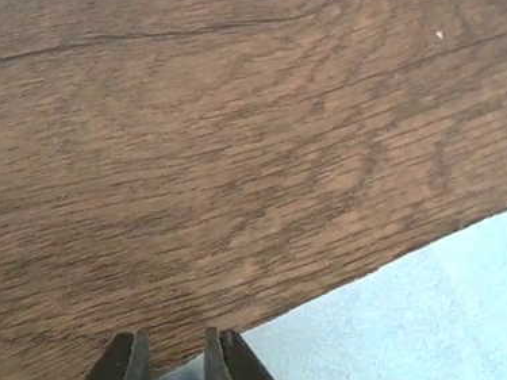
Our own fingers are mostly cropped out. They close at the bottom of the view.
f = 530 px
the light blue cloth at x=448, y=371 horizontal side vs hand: right
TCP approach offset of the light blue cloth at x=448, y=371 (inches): 0.3
